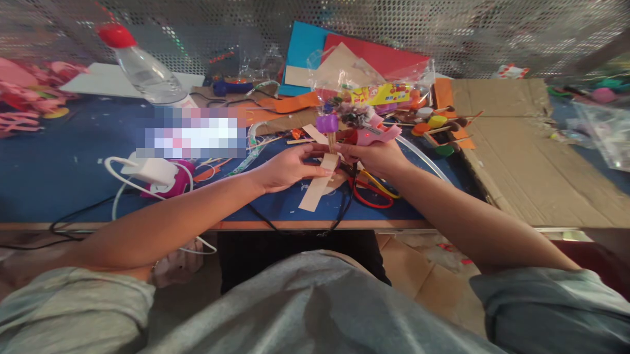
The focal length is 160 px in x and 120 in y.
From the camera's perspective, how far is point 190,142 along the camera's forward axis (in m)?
0.301

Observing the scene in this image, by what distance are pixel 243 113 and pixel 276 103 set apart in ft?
0.300

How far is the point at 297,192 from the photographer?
31.0 centimetres

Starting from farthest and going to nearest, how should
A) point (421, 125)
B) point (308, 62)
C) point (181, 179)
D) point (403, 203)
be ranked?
point (421, 125) > point (308, 62) > point (403, 203) > point (181, 179)

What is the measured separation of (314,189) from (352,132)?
139 mm

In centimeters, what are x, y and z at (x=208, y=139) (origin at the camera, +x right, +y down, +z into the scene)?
(-22.5, -10.6, 32.5)

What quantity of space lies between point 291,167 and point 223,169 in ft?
0.608

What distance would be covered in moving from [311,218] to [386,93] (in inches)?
16.27

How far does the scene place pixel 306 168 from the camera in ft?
0.769

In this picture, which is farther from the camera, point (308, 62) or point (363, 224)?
point (308, 62)

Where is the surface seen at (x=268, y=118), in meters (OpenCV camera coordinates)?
(-0.116, -0.193, 0.397)

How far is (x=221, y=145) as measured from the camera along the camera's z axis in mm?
342

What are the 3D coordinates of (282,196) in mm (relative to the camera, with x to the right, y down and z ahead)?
(-62, 48, 302)

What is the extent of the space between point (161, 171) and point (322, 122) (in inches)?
11.39

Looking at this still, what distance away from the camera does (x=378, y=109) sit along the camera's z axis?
43.1 centimetres

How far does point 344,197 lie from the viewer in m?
0.320

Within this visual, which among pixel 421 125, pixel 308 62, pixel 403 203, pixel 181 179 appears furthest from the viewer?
pixel 421 125

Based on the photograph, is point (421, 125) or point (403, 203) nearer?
point (403, 203)

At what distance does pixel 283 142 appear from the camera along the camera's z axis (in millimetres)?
378

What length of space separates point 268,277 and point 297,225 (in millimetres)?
160

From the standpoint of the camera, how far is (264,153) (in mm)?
364

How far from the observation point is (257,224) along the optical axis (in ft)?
0.905
